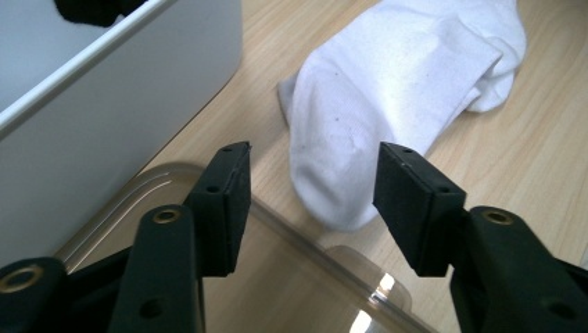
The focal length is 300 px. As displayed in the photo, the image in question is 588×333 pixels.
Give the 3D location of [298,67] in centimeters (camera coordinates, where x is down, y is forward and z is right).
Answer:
(-6.0, 18.2, 0.3)

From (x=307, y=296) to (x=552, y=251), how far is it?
0.127m

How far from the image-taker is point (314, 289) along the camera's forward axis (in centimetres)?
13.9

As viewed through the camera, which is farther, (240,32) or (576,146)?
(576,146)

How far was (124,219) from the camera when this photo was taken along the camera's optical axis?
0.145m

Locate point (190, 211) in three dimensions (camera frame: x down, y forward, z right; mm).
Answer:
(11, 74, -26)

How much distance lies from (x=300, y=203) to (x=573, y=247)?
0.465 feet

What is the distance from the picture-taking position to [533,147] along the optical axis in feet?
0.564

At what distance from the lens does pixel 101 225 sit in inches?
5.55

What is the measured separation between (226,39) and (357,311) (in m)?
0.140

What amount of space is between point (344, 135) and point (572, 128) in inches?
5.91

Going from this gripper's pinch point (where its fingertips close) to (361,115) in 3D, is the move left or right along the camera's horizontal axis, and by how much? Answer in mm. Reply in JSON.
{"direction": "right", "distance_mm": 22}

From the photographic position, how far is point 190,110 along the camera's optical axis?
0.513 feet

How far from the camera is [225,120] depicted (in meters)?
0.167

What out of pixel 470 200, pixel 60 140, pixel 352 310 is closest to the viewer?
pixel 60 140

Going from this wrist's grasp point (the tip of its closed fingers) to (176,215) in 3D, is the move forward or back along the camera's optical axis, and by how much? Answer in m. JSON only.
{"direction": "back", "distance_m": 0.038}

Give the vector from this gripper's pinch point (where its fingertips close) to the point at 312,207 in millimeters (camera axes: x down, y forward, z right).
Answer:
(17, 31, -1)

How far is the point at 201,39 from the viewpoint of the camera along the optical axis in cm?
12.5

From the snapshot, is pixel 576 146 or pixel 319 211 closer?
pixel 319 211

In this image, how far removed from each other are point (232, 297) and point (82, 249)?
7.3cm

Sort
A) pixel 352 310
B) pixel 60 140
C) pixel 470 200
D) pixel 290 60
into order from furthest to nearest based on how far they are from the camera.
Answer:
pixel 290 60 → pixel 470 200 → pixel 352 310 → pixel 60 140

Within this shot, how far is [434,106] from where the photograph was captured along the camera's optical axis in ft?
0.512

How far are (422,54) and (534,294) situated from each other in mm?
144

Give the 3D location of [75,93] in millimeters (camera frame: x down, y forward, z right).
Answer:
(-22, 89, -65)

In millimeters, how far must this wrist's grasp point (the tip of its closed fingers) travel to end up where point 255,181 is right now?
53

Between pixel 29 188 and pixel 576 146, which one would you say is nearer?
pixel 29 188

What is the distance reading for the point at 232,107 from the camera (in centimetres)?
17.0
